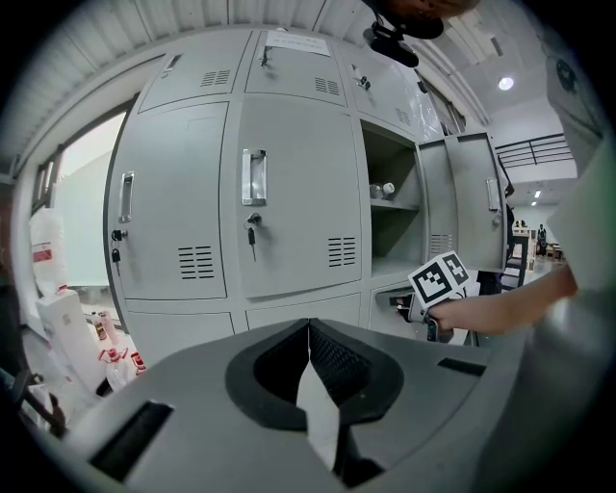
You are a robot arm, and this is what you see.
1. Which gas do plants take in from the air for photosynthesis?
Carbon dioxide
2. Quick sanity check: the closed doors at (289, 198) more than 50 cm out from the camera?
No
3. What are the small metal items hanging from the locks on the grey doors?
Keys
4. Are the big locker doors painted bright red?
No, they are grey.
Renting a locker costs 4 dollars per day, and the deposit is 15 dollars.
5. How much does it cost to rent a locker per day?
Renting a locker costs 4 dollars per day.
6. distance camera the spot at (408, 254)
51.3 cm
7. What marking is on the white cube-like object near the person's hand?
It has black-and-white square marker patterns on its faces.
